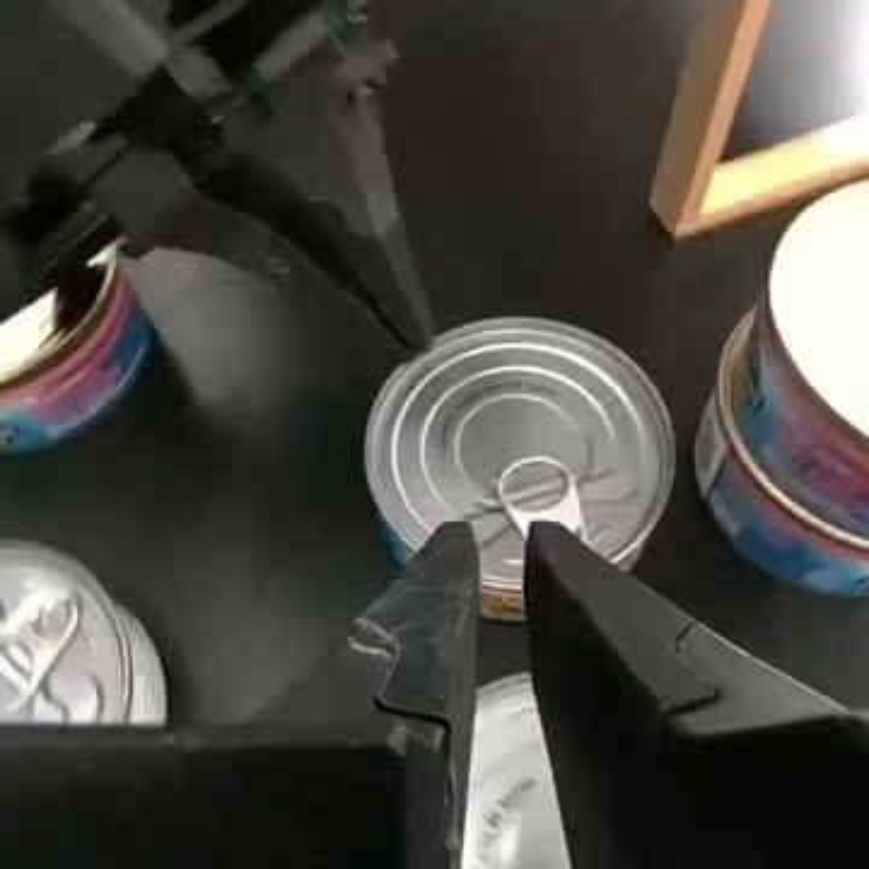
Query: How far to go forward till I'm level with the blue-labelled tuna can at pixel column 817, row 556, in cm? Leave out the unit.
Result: 8.6
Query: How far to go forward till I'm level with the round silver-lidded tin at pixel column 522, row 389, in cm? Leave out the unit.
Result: 12.4
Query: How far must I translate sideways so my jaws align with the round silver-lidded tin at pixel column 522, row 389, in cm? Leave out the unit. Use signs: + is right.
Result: +1.2
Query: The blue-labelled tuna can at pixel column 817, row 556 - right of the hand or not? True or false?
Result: True
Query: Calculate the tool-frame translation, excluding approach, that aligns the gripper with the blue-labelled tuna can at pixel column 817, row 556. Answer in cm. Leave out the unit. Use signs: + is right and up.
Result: +8.9, -4.9
